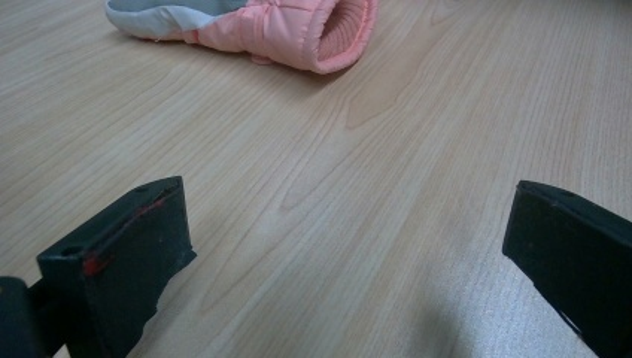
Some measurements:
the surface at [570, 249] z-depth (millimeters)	70
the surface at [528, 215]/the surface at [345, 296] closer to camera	surface at [528, 215]
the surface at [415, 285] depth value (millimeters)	119
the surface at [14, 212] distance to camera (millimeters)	147
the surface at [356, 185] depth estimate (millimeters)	149
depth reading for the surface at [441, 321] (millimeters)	110
